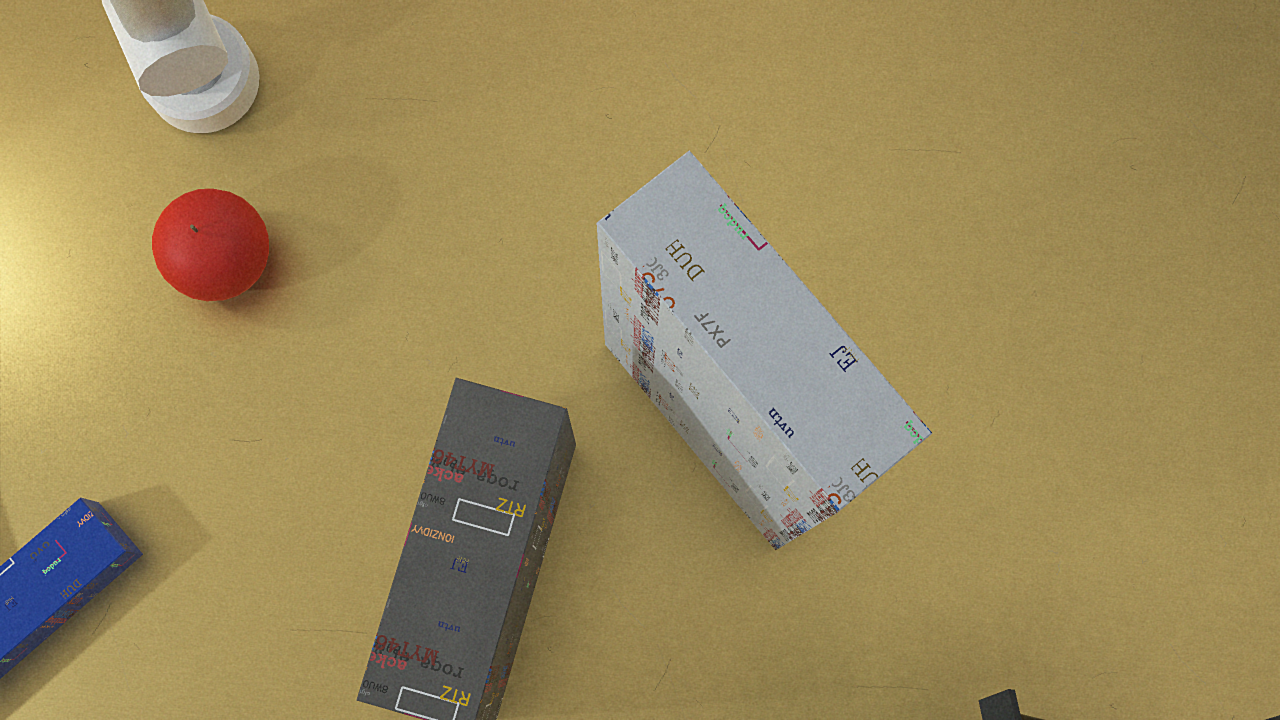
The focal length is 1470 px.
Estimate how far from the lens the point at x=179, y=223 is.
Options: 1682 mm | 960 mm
960 mm
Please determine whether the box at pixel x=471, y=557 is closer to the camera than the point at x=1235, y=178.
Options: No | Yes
Yes
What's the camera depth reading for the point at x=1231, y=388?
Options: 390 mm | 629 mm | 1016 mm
1016 mm
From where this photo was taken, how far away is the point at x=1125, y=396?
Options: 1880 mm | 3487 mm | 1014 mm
1014 mm
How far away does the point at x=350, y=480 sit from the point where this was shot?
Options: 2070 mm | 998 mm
998 mm
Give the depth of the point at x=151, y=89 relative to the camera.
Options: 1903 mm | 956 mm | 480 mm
956 mm
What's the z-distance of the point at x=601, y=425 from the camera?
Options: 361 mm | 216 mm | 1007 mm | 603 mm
1007 mm
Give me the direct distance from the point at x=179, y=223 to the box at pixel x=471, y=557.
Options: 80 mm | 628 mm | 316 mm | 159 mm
316 mm
